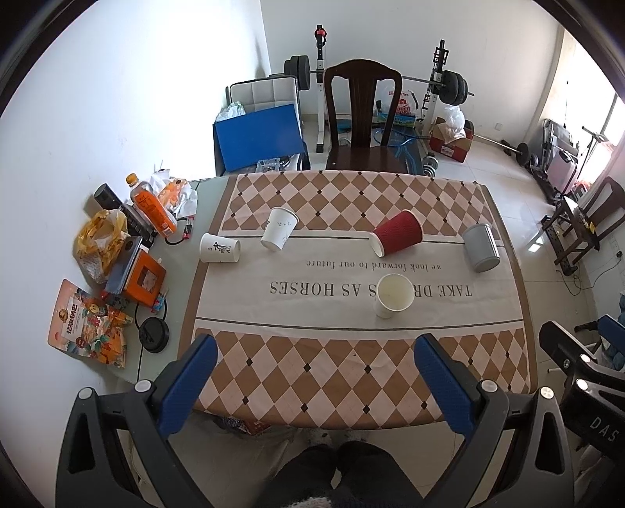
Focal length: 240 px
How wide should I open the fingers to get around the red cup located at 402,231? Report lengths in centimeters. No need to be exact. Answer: Approx. 7 centimeters.
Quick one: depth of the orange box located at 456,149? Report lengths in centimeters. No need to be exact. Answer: Approx. 171 centimeters.
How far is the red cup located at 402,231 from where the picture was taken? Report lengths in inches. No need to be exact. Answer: Approx. 20 inches.
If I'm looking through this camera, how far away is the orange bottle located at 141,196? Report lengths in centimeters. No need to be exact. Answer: Approx. 47 centimeters.
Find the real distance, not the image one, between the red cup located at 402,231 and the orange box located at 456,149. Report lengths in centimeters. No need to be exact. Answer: Approx. 190 centimeters.
